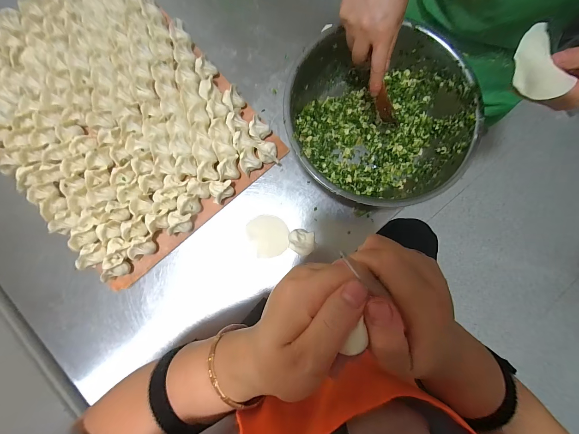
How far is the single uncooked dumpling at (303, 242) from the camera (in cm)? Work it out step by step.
Endpoints: (301, 228), (302, 256)
True size: about 4.5 cm
Size in the image = sqrt((302 - 301)^2 + (256 - 228)^2) = 28 px
Focal length: about 260 px
Depth = focal length * true size / size in the image = 260 * 4.5 / 28 = 41.8 cm
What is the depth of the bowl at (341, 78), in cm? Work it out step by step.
Endpoints: (283, 113), (481, 113)
True size: about 31.7 cm
Size in the image = 481 - 283 = 198 px
Depth = focal length * true size / size in the image = 260 * 31.7 / 198 = 41.6 cm
